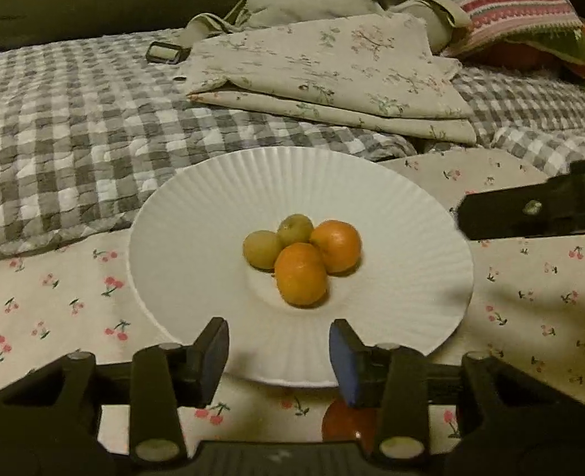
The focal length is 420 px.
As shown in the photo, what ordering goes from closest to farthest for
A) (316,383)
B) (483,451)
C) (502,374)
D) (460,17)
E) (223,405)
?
(483,451) → (502,374) → (316,383) → (223,405) → (460,17)

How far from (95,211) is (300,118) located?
20.1 centimetres

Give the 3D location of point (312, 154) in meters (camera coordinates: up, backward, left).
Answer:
(0.066, -0.324, -0.016)

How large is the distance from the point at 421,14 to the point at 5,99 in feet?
1.716

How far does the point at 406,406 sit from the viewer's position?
75 millimetres

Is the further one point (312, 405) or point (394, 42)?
point (394, 42)

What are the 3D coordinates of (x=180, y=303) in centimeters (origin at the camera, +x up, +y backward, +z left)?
(-3.5, -21.6, 6.0)

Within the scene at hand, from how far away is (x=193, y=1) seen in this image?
0.644 metres

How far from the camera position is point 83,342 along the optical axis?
21.7 cm

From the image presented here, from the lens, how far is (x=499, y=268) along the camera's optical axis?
29.2cm

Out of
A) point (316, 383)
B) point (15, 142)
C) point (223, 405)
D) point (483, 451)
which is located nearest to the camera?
point (483, 451)

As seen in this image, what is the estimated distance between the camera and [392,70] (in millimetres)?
462

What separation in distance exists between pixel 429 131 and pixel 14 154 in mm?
377

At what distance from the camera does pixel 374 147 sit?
1.170 ft

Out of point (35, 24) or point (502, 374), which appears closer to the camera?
point (502, 374)

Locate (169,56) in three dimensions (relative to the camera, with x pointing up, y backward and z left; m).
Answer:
(0.232, -0.478, 0.155)

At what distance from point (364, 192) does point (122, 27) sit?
0.578 meters

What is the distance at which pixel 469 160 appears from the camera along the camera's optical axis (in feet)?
1.235

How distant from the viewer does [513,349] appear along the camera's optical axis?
23.6 cm

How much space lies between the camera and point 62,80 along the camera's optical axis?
1.307 feet

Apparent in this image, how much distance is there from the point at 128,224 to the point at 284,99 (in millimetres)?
180

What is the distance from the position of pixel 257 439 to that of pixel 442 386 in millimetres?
126

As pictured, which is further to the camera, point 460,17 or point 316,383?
point 460,17
